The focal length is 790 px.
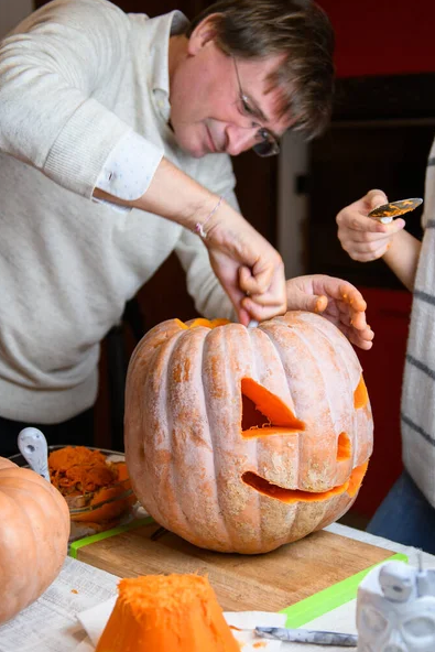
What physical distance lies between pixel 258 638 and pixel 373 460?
1976 millimetres

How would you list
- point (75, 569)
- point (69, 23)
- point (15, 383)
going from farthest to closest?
point (15, 383) > point (69, 23) > point (75, 569)

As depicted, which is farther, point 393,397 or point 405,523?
point 393,397

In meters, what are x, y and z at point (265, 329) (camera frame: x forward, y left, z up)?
(1.07, -0.07, -0.01)

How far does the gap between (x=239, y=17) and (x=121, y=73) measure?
0.84 ft

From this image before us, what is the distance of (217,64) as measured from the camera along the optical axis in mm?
1353

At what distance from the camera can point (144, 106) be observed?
1.48 m

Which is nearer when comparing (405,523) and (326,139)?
(405,523)

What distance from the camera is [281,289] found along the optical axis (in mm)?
1170

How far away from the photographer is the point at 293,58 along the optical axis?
1.33 meters

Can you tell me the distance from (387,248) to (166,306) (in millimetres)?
2036

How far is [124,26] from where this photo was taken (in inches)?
56.2

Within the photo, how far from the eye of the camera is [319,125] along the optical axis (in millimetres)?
1509

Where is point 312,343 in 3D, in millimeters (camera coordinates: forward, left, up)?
(1039, -124, -22)

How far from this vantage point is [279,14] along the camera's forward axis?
52.6 inches

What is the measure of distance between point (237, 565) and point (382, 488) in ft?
5.84

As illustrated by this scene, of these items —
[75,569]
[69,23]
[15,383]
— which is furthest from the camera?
[15,383]

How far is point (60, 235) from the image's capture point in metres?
1.47

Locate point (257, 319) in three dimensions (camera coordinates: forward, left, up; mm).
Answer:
(1216, -61, 9)

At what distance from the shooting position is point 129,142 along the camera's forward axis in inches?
41.3

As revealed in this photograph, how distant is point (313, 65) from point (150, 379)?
66cm

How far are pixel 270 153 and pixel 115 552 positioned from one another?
0.84m
